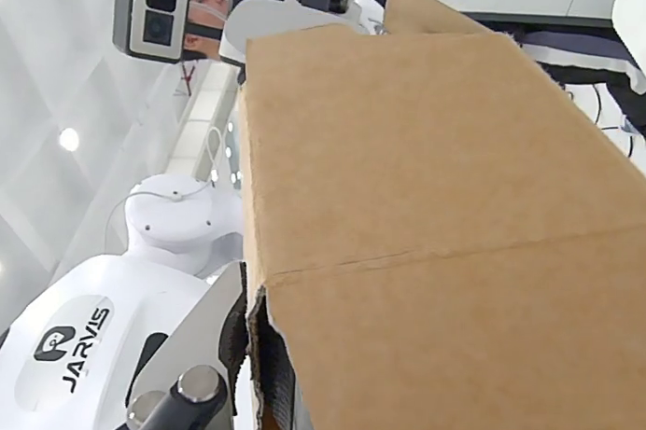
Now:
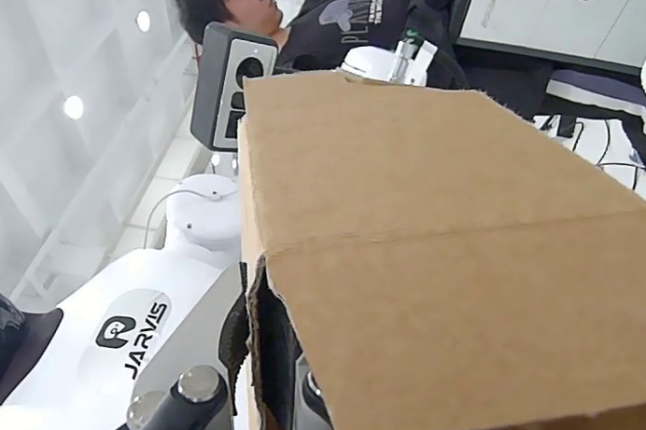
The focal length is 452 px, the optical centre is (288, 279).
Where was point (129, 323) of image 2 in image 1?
[68, 332]
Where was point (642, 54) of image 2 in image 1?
[610, 2]
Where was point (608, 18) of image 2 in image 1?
out of view
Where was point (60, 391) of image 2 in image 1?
out of view
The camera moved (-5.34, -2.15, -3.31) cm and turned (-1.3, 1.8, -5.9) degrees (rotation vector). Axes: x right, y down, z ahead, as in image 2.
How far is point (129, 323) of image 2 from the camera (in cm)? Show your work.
Same point in image 1: (68, 332)
Lens distortion: small
With the camera's turn undone = (68, 332) rotated by (1.3, -1.8, 5.9) degrees = (47, 298)
Shift in x = 47 - 129 = -82 px
Pixels from centre = 47 - 288 = -241 px
Depth = (focal length * move right - pixels from centre * move ahead) / shift = (452 * (-5.34) - (-241) * (-3.31)) / (-82) = (-2413.68 - 797.71) / (-82) = -3211.39 / (-82) = 39.2 cm
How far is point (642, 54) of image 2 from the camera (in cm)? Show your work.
Same point in image 1: (610, 2)
Lens distortion: too large to triangulate
Depth ~ 79.4 cm
